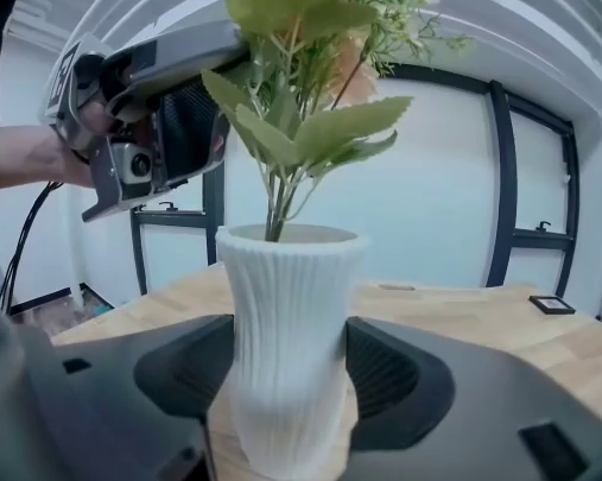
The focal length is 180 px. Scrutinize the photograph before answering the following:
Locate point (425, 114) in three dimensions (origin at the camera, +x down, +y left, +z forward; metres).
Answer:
(-0.659, -0.679, 0.727)

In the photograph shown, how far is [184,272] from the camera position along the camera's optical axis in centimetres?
116.6

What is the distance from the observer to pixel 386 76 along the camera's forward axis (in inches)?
28.04

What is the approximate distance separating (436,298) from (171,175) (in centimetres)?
67.0

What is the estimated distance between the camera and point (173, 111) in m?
0.10

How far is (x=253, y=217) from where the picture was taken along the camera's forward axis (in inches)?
39.84

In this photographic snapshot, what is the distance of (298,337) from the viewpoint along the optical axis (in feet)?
0.25

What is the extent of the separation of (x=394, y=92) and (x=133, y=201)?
46.54 inches

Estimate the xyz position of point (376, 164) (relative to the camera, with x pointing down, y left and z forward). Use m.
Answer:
(-0.384, -0.393, 0.838)

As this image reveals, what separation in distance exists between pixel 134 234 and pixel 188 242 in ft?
2.11

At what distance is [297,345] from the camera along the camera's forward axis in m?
0.08

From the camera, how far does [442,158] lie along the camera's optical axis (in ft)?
2.49

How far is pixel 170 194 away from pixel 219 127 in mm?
1361

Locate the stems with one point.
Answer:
[276,213]

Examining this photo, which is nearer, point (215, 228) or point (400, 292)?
point (400, 292)

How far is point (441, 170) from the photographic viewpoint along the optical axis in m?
0.78

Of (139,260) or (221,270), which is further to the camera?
(139,260)

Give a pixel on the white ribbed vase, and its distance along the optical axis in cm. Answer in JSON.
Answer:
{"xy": [291, 335], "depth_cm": 7.5}

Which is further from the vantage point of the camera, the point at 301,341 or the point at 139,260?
the point at 139,260
